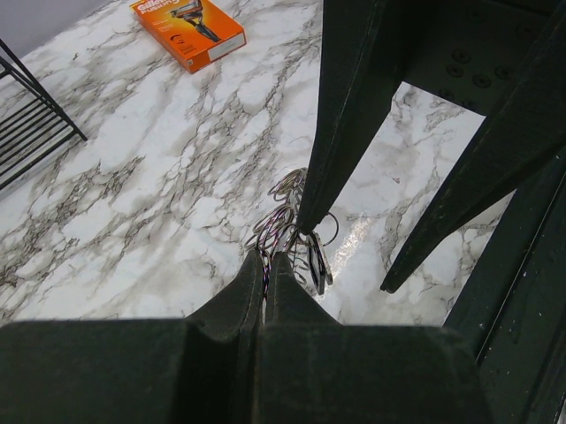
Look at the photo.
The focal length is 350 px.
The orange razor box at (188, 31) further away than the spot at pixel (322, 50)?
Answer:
yes
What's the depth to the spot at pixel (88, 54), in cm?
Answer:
53.5 cm
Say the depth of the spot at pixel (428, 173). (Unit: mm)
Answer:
380 mm
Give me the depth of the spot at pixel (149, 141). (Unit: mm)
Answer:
436 mm
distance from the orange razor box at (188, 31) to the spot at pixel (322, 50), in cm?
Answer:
48.4 cm
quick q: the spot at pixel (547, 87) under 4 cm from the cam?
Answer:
no
